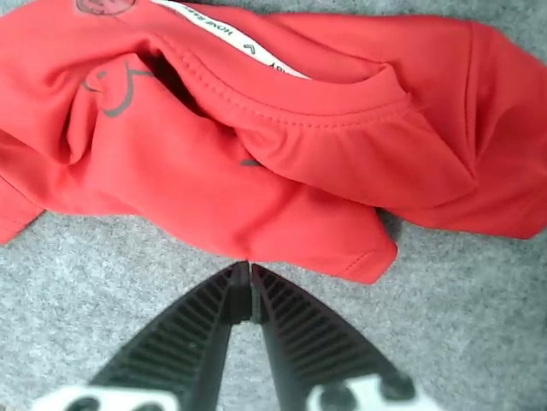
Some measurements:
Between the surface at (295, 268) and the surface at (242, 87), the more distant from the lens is the surface at (295, 268).
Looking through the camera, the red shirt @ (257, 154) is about 14.8 centimeters away.
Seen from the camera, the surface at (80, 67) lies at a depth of 13.9 centimeters.
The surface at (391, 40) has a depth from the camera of 15.6 centimeters.
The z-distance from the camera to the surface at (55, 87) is 14.4 centimeters.
